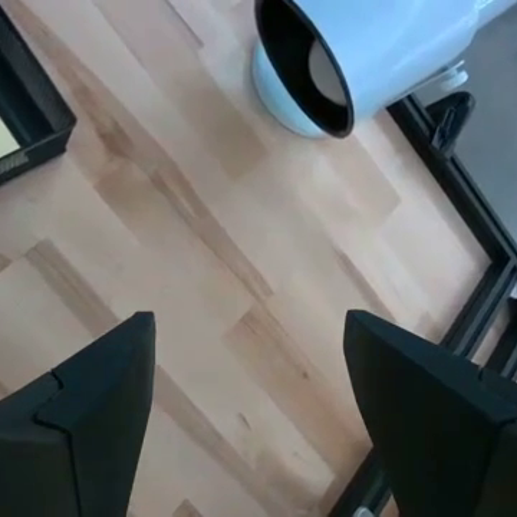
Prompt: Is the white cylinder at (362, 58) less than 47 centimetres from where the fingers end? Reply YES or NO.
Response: YES.

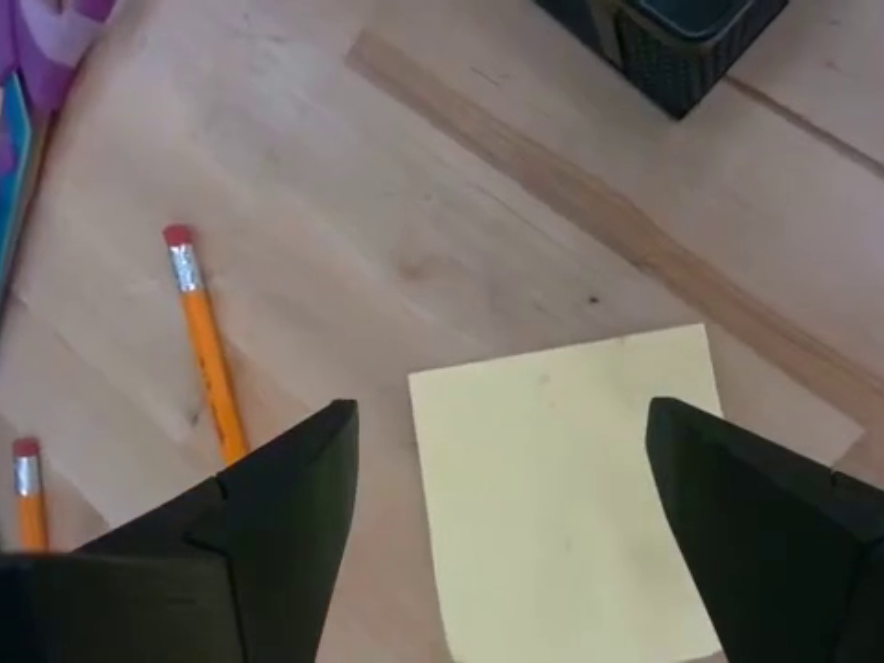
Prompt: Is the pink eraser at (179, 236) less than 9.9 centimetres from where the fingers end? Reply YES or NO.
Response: NO.

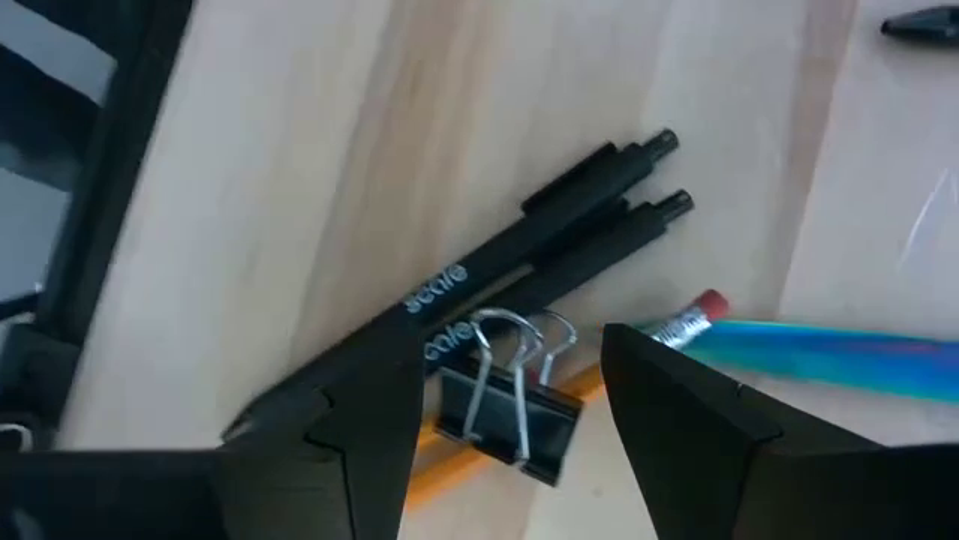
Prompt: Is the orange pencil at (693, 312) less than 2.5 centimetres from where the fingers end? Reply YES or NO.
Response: NO.

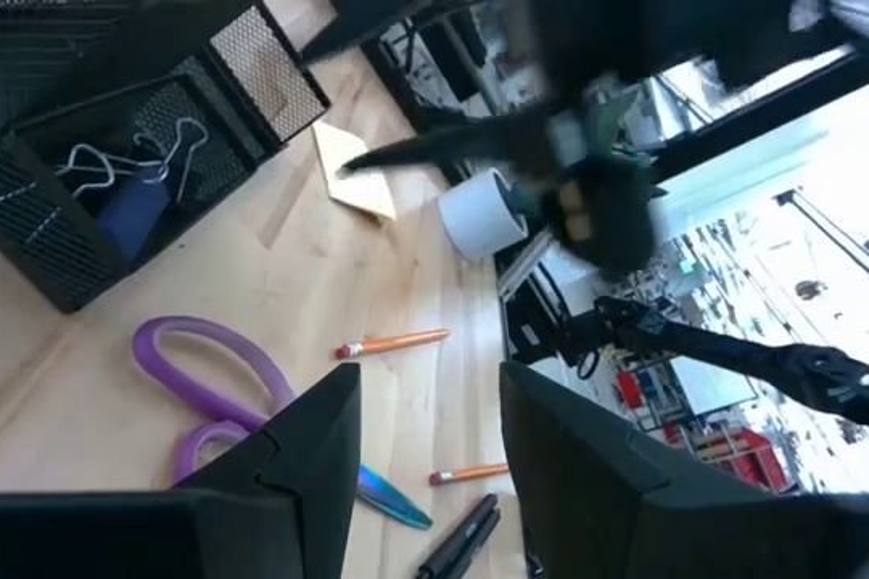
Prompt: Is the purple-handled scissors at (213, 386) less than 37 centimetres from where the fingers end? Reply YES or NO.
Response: YES.

